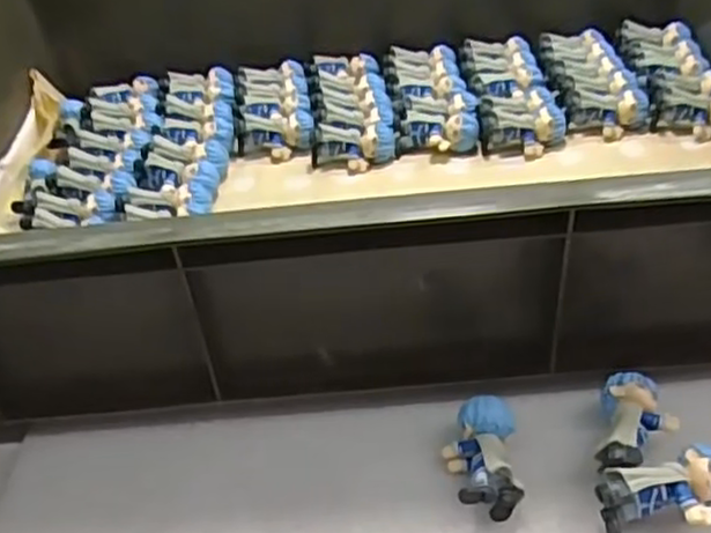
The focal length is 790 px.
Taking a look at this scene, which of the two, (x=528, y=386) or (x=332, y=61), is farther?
(x=332, y=61)

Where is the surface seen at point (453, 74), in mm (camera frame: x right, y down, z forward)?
(81, -153, 666)

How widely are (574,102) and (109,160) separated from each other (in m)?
0.35

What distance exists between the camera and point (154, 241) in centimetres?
35.5

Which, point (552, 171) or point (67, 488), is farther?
point (552, 171)

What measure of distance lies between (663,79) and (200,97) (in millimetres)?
366

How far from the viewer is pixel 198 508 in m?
0.38

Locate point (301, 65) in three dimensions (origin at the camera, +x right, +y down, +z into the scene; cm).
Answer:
(-4.6, -17.0, 70.6)

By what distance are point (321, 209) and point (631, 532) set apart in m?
0.20

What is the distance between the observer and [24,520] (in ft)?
1.27

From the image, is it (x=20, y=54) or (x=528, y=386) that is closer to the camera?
(x=528, y=386)

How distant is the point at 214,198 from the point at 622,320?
1.009 feet

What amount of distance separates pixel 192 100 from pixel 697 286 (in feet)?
1.40

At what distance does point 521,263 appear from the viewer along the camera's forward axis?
1.586 ft

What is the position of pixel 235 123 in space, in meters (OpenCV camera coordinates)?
(-0.093, -0.109, 0.637)

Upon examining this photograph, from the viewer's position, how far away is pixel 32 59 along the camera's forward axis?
27.57 inches

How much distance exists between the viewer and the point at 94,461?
413 millimetres

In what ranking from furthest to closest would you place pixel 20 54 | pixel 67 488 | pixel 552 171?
pixel 20 54 > pixel 552 171 > pixel 67 488

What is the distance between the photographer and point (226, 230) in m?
0.36

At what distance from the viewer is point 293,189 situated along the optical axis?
0.61 metres

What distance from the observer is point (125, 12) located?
2.373 feet

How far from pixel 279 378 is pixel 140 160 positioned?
0.849 feet

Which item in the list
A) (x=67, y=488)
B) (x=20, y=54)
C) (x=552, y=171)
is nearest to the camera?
(x=67, y=488)
